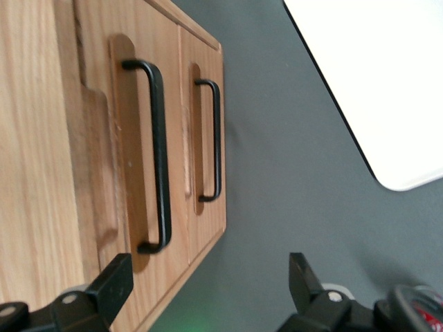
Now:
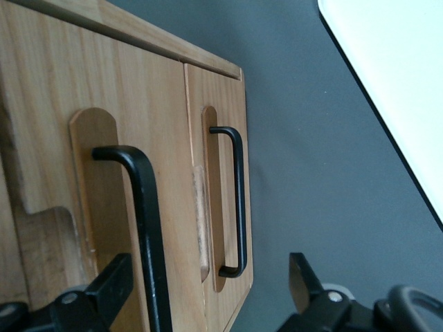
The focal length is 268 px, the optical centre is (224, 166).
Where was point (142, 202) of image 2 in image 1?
[155, 95]
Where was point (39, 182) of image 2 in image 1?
[93, 71]
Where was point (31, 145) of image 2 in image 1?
[90, 46]
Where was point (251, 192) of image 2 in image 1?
[226, 149]
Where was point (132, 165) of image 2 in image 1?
[150, 70]
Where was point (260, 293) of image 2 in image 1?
[231, 238]
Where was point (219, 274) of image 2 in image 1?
[199, 200]
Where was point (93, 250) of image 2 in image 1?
[120, 129]
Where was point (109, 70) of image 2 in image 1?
[131, 14]
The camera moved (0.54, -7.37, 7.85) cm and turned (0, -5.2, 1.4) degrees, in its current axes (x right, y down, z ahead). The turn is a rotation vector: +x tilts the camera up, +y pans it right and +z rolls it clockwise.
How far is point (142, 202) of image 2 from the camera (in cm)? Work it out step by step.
In image 1: (155, 95)
Lens distortion: small
With the camera's turn undone = (155, 95) rotated by (0, 5.2, -1.4) degrees = (179, 98)
Shift in y = 98 - 202 = -104 px
Pixels from centre = 98 - 166 = -68 px
Depth = (focal length * move down - pixels from centre * move ahead) / shift = (268 * (-7.37) - (-68) * 7.85) / (-104) = (-1975.16 - (-533.8)) / (-104) = -1441.36 / (-104) = 13.9 cm
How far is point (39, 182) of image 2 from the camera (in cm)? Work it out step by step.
In image 1: (93, 71)
Lens distortion: small
With the camera's turn undone = (93, 71) rotated by (0, 5.2, -1.4) degrees = (120, 78)
Shift in y = 78 - 182 = -104 px
Pixels from centre = 78 - 166 = -88 px
Depth = (focal length * move down - pixels from centre * move ahead) / shift = (268 * (-7.37) - (-88) * 7.85) / (-104) = (-1975.16 - (-690.8)) / (-104) = -1284.36 / (-104) = 12.3 cm
